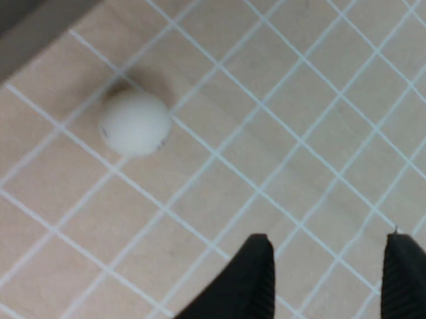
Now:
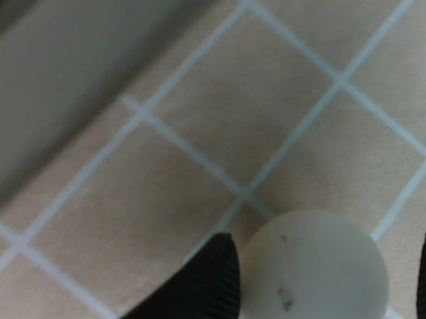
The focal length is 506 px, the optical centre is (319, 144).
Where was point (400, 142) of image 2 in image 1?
[202, 58]
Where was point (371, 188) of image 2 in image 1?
[186, 79]
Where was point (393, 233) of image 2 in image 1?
[195, 100]
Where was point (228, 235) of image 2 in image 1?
on the gripper
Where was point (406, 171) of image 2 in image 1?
[204, 72]
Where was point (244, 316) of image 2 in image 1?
on the gripper
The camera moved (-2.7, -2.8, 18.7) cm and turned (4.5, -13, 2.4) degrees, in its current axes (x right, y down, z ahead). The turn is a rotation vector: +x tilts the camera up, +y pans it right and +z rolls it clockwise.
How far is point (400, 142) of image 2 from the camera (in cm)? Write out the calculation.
In image 1: (202, 58)
Lens distortion: small
Corrected for the turn = (202, 58) rotated by (-4.5, 13, -2.4) degrees = (317, 103)
Parallax in x = 317 − 400 = -83 px
Pixels from centre = 317 − 319 = -2 px
Depth = (focal length × move right − pixels from centre × move ahead) / parallax = (506 × (-2.7) − (-2) × 18.7) / (-83) = (-1366.2 − (-37.4)) / (-83) = -1328.8 / (-83) = 16.0 cm
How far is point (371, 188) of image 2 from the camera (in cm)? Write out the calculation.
In image 1: (186, 79)
Lens distortion: small
Corrected for the turn = (186, 79) rotated by (-4.5, 13, -2.4) degrees = (303, 124)
Parallax in x = 303 − 371 = -68 px
Pixels from centre = 303 − 319 = -16 px
Depth = (focal length × move right − pixels from centre × move ahead) / parallax = (506 × (-2.7) − (-16) × 18.7) / (-68) = (-1366.2 − (-299.2)) / (-68) = -1067 / (-68) = 15.7 cm
